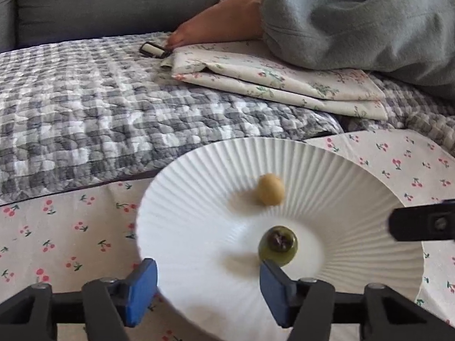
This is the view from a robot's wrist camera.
**Measure the width of the small tan fruit at pixel (270,190) from the image. Use centimeters.**
Probably around 2.7 cm.

**The small tan fruit at pixel (270,190) is how far from the white ribbed plate at pixel (346,241), in centimeters?**
7.9 cm

**Which has the lower depth value, the grey checked quilt at pixel (44,119) or the white ribbed plate at pixel (346,241)?**
Going with the white ribbed plate.

**Which is the closer of the two, the folded floral cloth at pixel (279,77) or the cherry-print cloth at pixel (2,253)?**
Closer: the cherry-print cloth

**What's the camera's distance to the small tan fruit at pixel (270,190), in centimeters?**
Approximately 26.7 cm.

